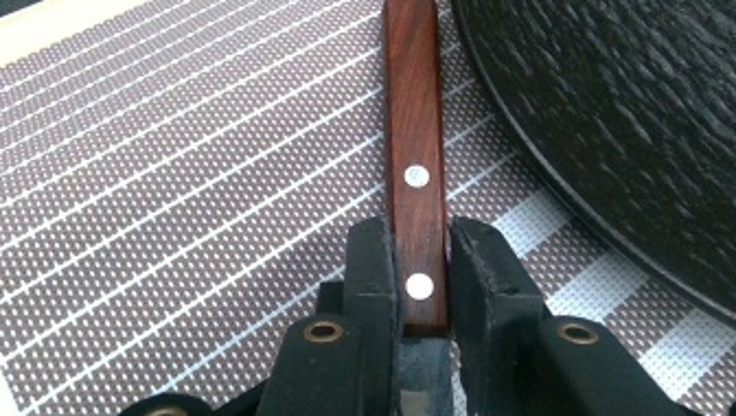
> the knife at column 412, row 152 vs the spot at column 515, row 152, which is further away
the spot at column 515, row 152
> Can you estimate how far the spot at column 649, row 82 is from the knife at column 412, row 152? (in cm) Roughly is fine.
7 centimetres
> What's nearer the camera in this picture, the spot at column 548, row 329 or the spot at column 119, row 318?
the spot at column 548, row 329
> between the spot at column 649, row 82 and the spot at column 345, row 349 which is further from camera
the spot at column 649, row 82
